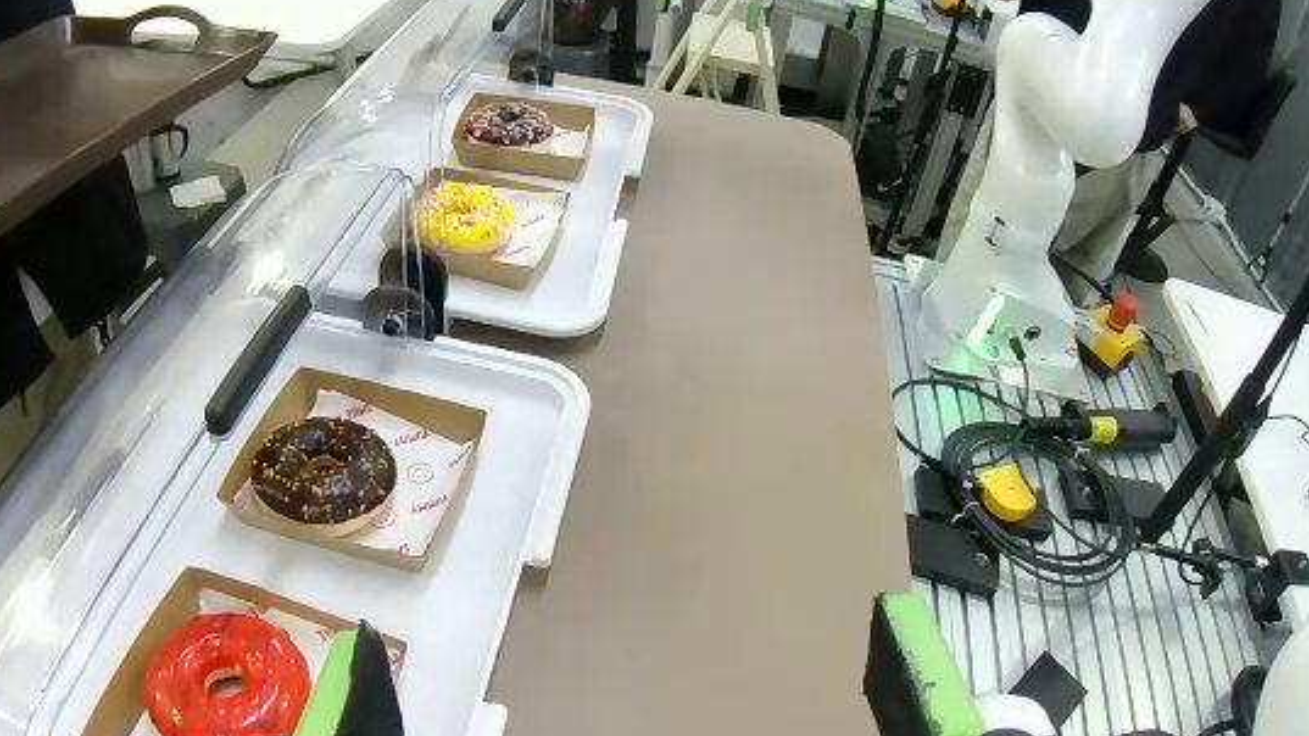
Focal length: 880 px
1. Which object, the brown cardboard box at [447, 417] or the red-glazed donut at [225, 686], has more distance to the camera?
The brown cardboard box.
2. What's the range from the camera to the chocolate donut at [322, 471]? Answer in mm.
542 mm.
3. Ignore everything else; how wide is the chocolate donut at [322, 471]? Answer in mm.
90 mm.
